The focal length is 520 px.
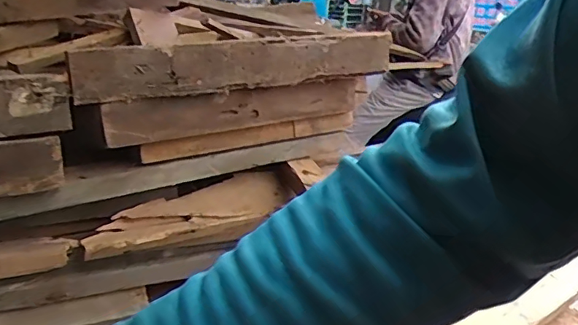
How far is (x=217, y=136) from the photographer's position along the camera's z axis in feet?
3.081

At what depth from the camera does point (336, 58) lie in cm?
97.5

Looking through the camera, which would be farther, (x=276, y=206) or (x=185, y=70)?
(x=276, y=206)

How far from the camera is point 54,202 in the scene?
833mm

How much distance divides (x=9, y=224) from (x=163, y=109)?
30.1 centimetres

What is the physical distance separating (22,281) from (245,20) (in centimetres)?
73.7

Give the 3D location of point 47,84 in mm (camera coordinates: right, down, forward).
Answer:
(-349, -112, 753)

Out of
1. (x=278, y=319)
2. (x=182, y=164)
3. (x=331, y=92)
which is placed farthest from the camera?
(x=331, y=92)

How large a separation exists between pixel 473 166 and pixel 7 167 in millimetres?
700

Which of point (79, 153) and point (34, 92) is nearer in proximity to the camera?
point (34, 92)

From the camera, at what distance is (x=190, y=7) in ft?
3.737

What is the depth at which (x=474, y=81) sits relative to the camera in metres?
0.255

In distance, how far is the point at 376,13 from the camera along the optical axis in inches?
105.70

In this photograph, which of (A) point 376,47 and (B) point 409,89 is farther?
(B) point 409,89

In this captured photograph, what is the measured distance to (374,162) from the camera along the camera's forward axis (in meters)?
0.267

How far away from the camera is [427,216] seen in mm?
250

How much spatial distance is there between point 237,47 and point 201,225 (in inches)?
12.86

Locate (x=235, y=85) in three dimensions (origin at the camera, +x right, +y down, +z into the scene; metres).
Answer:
(-0.093, -0.134, 0.904)

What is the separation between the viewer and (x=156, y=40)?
3.260 ft

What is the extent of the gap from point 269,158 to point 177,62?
0.287m

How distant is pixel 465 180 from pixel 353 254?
0.208ft

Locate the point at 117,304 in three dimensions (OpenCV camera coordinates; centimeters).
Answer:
(-30.6, 25.4, 93.2)

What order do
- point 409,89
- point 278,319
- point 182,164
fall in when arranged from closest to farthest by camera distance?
point 278,319 → point 182,164 → point 409,89
